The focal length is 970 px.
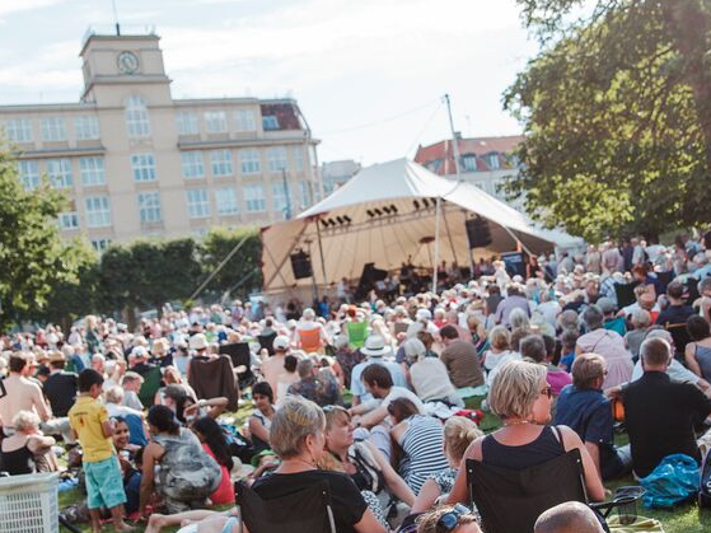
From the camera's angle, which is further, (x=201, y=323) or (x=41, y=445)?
(x=201, y=323)

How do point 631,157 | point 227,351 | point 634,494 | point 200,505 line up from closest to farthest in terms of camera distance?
point 634,494
point 200,505
point 227,351
point 631,157

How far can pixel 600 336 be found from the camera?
347 inches

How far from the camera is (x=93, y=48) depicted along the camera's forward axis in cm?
6396

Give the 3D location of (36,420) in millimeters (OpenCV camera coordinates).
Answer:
(-2933, 1423, 9021)

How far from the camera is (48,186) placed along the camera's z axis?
29.8 m

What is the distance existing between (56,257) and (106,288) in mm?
16614

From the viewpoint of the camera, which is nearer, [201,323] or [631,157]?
[631,157]

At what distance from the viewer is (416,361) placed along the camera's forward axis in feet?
35.6

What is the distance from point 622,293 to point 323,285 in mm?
17027

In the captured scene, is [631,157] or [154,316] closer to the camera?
[631,157]

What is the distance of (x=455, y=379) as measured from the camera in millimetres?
11131

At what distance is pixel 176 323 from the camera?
2687cm

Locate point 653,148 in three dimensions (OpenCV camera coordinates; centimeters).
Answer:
(529, -209, 1723)

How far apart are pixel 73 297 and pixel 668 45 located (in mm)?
31321

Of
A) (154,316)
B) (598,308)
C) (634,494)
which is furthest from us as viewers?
(154,316)

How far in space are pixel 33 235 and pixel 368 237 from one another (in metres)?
9.97

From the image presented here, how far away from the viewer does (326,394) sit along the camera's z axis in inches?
385

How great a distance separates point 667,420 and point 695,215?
11.2 metres

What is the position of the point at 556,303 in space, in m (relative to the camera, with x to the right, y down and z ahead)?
(3.06, 0.57, 14.72)

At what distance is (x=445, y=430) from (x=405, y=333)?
28.9ft

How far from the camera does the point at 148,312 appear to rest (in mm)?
45732

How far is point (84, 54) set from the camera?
65204 millimetres
